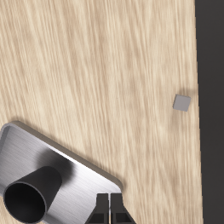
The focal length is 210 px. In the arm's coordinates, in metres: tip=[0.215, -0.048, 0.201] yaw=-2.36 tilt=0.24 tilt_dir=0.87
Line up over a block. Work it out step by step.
Block: pixel (181, 102)
Spot straight below the gripper: (139, 119)
Offset right in the image ≈ 0.068 m
Offset up in the image ≈ 0.036 m
Image right, in the arm's axes = (cos(yaw), sin(yaw)) = (cos(-2.36), sin(-2.36)) = (-0.710, -0.704)
Image up, in the arm's axes = (-sin(yaw), cos(yaw)) = (0.704, -0.710)
Move = offset right × image right + offset up × image up = 0.068 × (-0.710, -0.704) + 0.036 × (0.704, -0.710) = (-0.023, -0.073) m
New position = tip + move = (0.215, -0.048) + (-0.023, -0.073) = (0.192, -0.121) m
Length of the move = √((-0.023)² + (-0.073)²) = 0.077 m
Lined up already (within 0.02 m)? 0.077 ≥ 0.02, so no
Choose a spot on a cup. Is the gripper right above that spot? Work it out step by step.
Cup: pixel (29, 198)
Spot straight below the gripper: (139, 119)
Offset right in the image ≈ -0.216 m
Offset up in the image ≈ -0.162 m
Image right, in the arm's axes = (cos(yaw), sin(yaw)) = (cos(-2.36), sin(-2.36)) = (-0.710, -0.704)
Image up, in the arm's axes = (-sin(yaw), cos(yaw)) = (0.704, -0.710)
Move = offset right × image right + offset up × image up = -0.216 × (-0.710, -0.704) + (-0.162) × (0.704, -0.710) = (0.039, 0.267) m
New position = tip + move = (0.215, -0.048) + (0.039, 0.267) = (0.254, 0.219) m
Length of the move = √(0.039² + 0.267²) = 0.270 m
Lined up (within 0.02 m)? 0.270 ≥ 0.02, so no
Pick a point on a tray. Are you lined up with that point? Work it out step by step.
Tray: pixel (33, 156)
Spot straight below the gripper: (139, 119)
Offset right in the image ≈ -0.225 m
Offset up in the image ≈ -0.089 m
Image right, in the arm's axes = (cos(yaw), sin(yaw)) = (cos(-2.36), sin(-2.36)) = (-0.710, -0.704)
Image up, in the arm's axes = (-sin(yaw), cos(yaw)) = (0.704, -0.710)
Move = offset right × image right + offset up × image up = -0.225 × (-0.710, -0.704) + (-0.089) × (0.704, -0.710) = (0.097, 0.222) m
New position = tip + move = (0.215, -0.048) + (0.097, 0.222) = (0.312, 0.174) m
Length of the move = √(0.097² + 0.222²) = 0.242 m
Lined up (within 0.02 m)? 0.242 ≥ 0.02, so no
